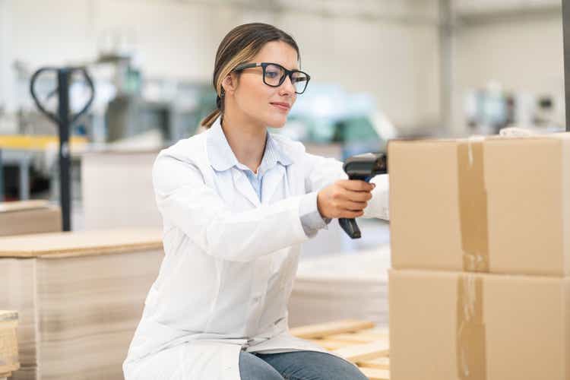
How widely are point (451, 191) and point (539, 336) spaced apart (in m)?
0.27

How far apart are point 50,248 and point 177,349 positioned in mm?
669

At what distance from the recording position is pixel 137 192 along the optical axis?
522 cm

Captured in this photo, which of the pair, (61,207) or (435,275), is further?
(61,207)

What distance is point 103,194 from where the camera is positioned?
529 cm

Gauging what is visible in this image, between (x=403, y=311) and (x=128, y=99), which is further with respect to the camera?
(x=128, y=99)

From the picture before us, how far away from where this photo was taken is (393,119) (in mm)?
15727

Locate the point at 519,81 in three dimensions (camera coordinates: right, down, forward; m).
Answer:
(4.59, -2.12, 15.96)

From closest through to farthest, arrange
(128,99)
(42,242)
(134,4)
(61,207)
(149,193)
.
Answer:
(42,242) < (61,207) < (149,193) < (128,99) < (134,4)

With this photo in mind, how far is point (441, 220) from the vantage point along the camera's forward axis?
54.0 inches

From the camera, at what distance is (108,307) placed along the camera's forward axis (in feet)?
8.09

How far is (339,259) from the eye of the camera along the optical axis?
4.13 m

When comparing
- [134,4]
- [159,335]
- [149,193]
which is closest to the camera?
[159,335]

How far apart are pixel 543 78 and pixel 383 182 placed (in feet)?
48.4

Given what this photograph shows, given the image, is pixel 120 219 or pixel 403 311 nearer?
pixel 403 311

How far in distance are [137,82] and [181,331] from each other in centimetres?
741

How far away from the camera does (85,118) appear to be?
9.60 metres

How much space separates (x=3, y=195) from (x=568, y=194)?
8.15 meters

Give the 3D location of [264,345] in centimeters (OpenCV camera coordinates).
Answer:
(-5, 37, 194)

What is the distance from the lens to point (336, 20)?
48.3 ft

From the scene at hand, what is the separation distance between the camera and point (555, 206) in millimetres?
1281

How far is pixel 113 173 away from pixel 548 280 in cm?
425

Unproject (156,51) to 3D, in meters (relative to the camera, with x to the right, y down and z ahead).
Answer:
(-1.84, -1.98, 11.65)
